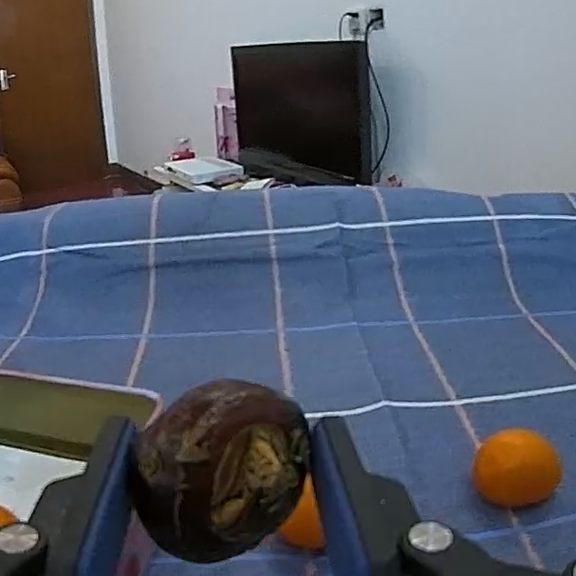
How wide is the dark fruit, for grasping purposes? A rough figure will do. 40 mm
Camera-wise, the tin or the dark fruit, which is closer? the dark fruit
